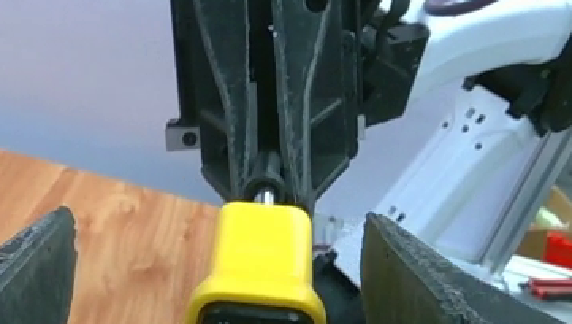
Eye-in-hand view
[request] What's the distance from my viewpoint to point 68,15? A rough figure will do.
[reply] It's about 81 cm away.
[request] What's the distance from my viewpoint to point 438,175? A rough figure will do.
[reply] It's about 58 cm away.
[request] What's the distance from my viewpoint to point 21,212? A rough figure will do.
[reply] It's about 77 cm away.
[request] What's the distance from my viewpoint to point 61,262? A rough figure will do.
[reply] It's about 13 cm away.
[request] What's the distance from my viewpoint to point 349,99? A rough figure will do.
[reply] It's about 26 cm away.
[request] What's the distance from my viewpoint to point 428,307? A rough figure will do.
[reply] It's about 10 cm away.
